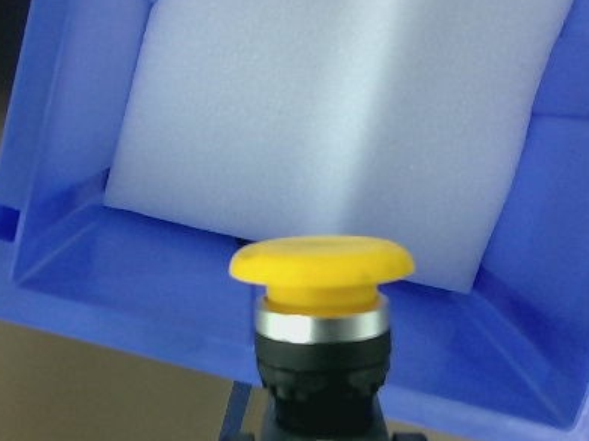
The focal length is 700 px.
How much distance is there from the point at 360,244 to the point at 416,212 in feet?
0.569

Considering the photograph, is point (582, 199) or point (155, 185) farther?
point (155, 185)

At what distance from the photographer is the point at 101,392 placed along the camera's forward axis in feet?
1.189

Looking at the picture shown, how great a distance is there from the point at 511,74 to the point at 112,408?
257 mm

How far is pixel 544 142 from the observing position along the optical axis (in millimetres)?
300

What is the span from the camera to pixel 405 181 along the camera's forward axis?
1.045 feet

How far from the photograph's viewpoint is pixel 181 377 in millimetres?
363

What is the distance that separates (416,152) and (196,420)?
0.592 ft

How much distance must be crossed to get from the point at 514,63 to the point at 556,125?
0.119ft

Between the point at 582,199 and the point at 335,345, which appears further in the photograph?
the point at 582,199

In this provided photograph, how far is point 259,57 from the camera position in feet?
1.001

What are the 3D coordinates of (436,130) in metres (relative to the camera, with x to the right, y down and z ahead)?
(0.063, -0.040, 0.315)

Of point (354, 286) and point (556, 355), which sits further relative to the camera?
point (556, 355)

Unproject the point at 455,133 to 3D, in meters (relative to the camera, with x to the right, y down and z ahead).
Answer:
(0.072, -0.039, 0.316)

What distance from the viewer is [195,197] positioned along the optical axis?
1.028ft

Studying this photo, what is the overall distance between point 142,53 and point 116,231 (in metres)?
0.078

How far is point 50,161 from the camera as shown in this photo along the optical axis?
216 mm

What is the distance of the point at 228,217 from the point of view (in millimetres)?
316

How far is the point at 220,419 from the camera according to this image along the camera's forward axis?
36.9 cm

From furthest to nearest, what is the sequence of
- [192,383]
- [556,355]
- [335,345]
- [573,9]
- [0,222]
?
[192,383]
[573,9]
[556,355]
[0,222]
[335,345]

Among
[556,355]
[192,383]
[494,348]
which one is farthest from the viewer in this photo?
[192,383]

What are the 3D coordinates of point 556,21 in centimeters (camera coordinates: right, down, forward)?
(11.3, -8.6, 30.8)

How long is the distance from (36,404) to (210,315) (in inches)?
7.09
